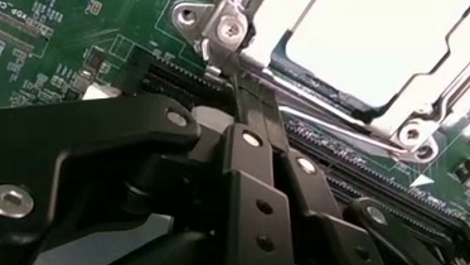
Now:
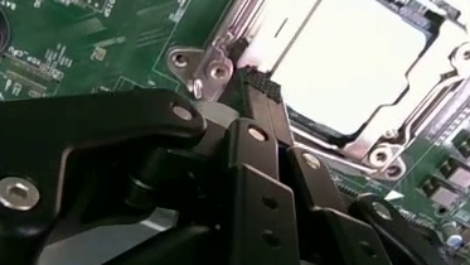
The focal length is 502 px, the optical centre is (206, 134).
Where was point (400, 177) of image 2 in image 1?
[431, 159]
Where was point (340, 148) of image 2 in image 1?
[366, 123]
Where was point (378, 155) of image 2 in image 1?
[409, 133]
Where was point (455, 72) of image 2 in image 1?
out of view
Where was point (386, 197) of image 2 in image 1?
[413, 183]
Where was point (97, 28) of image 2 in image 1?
out of view
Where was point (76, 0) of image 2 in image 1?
out of view
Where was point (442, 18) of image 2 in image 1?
out of view
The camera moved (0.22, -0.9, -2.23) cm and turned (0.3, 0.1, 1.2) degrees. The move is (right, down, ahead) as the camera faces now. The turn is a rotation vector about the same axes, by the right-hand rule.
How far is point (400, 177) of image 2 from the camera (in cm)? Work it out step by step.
Same point in image 1: (431, 159)
Lens distortion: small
Corrected for the turn = (431, 159) rotated by (-0.3, -0.1, -1.2) degrees = (431, 157)
Disparity in x = 431 - 400 = 31 px
Pixels from centre = 431 - 206 = 225 px
Depth = (focal length * move right - pixels from centre * move ahead) / disparity = (502 * 0.22 - 225 * (-2.23)) / 31 = (110.44 - (-501.75)) / 31 = 612.19 / 31 = 19.7 cm
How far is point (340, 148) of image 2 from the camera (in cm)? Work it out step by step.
Same point in image 1: (366, 123)
Lens distortion: small
Corrected for the turn = (366, 123) rotated by (-0.3, -0.1, -1.2) degrees = (365, 122)
Disparity in y = 122 - 148 = -26 px
Pixels from centre = 122 - 134 = -12 px
Depth = (focal length * move down - pixels from centre * move ahead) / disparity = (502 * (-0.9) - (-12) * (-2.23)) / (-26) = (-451.8 - 26.76) / (-26) = -478.56 / (-26) = 18.4 cm
